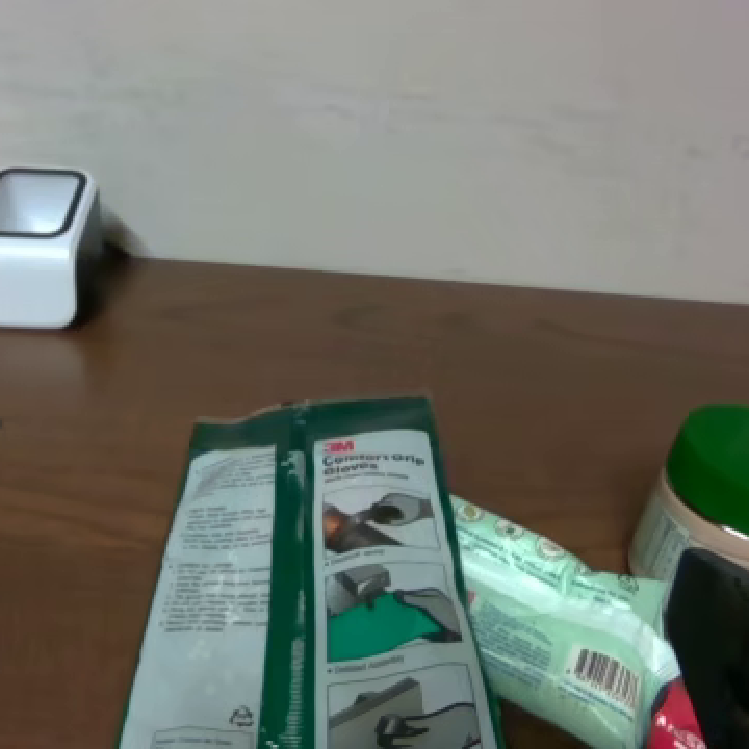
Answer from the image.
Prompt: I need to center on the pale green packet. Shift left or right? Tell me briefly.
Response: Aligning the TCP with the pale green packet requires a shift to the right.

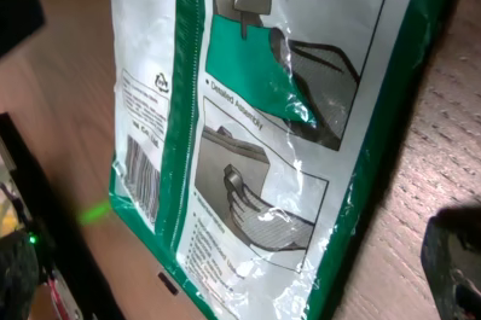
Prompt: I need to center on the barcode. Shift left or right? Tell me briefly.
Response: Aligning the TCP with the barcode requires a shift to the left.

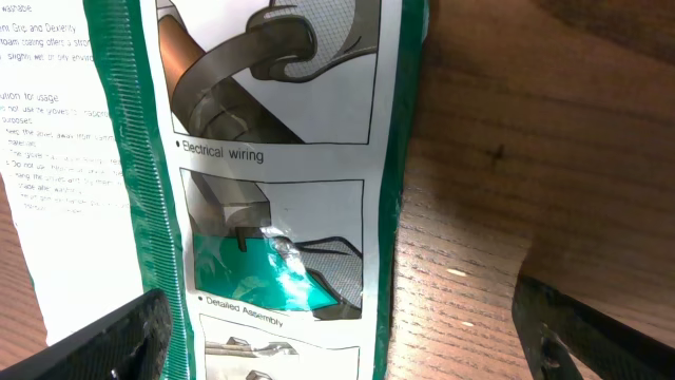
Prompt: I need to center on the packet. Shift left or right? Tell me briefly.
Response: Aligning the TCP with the packet requires a shift to the left.

